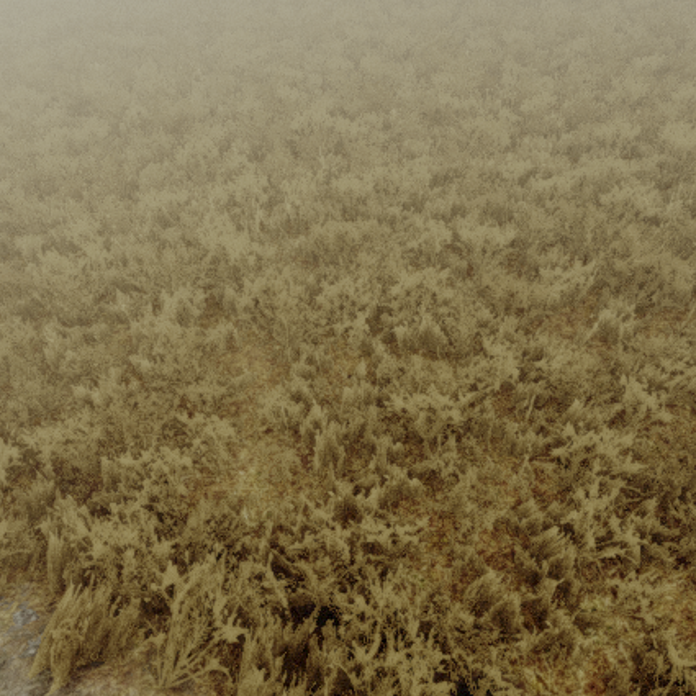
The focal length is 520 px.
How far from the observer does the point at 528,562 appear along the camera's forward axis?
3570 millimetres

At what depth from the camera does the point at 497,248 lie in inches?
229

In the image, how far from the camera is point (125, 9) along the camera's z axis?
14.4m

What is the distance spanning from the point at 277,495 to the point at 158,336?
2061 mm

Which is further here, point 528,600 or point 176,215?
point 176,215

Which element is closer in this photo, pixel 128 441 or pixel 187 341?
pixel 128 441

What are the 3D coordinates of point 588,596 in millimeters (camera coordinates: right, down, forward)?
(1624, 1700, 3626)

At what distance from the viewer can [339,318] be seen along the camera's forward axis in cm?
548

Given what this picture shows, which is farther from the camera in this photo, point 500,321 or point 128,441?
point 500,321

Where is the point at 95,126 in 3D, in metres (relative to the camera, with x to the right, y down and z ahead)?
(-3.99, -3.46, 8.10)

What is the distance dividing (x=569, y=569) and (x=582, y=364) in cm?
175

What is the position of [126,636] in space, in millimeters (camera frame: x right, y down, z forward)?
(-1342, 1742, 3047)

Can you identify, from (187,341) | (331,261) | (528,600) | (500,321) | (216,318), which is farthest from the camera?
(331,261)

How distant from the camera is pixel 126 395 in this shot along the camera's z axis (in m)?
4.67

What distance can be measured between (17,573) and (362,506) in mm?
2514

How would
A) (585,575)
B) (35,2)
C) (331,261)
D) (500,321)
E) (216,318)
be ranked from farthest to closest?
(35,2) → (331,261) → (216,318) → (500,321) → (585,575)

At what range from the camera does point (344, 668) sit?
9.75ft

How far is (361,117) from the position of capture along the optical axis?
844cm

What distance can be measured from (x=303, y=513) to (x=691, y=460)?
2.73m

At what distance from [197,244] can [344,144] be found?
3.36 metres

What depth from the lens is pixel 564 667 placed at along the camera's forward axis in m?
3.32

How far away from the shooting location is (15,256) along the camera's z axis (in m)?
6.58

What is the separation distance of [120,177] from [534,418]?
6.26m
